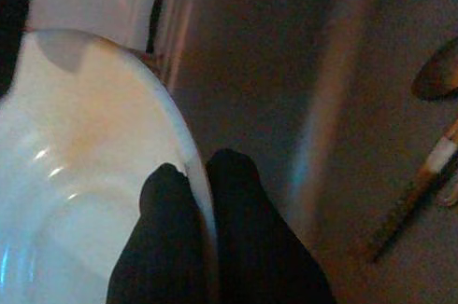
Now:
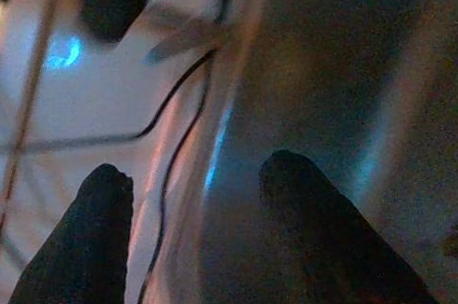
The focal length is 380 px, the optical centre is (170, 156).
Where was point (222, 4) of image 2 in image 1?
[151, 36]
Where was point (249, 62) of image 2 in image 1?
[178, 91]
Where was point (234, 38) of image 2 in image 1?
[162, 70]
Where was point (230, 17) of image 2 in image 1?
[158, 49]
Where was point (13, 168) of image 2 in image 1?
out of view
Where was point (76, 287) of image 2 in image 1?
on the gripper
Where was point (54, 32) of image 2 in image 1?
out of view
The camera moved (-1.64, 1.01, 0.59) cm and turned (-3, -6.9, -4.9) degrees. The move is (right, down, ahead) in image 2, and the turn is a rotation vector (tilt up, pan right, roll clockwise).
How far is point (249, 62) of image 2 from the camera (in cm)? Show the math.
Same point in image 1: (178, 91)
Lens distortion: small
With the camera's turn undone = (178, 91) rotated by (3, 6.9, 4.9) degrees = (231, 72)
Disparity in x = 231 − 249 = -18 px
Pixels from centre = 231 − 170 = 61 px
Depth = (focal length × move right − pixels from centre × move ahead) / disparity = (380 × (-1.64) − 61 × 0.59) / (-18) = (-623.2 − 35.99) / (-18) = -659.19 / (-18) = 36.6 cm
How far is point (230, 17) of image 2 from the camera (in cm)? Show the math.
Same point in image 1: (158, 49)
Lens distortion: small
With the camera's turn undone = (158, 49) rotated by (3, 6.9, 4.9) degrees = (214, 28)
Disparity in x = 214 − 230 = -16 px
Pixels from centre = 214 − 170 = 44 px
Depth = (focal length × move right − pixels from centre × move ahead) / disparity = (380 × (-1.64) − 44 × 0.59) / (-16) = (-623.2 − 25.96) / (-16) = -649.16 / (-16) = 40.6 cm
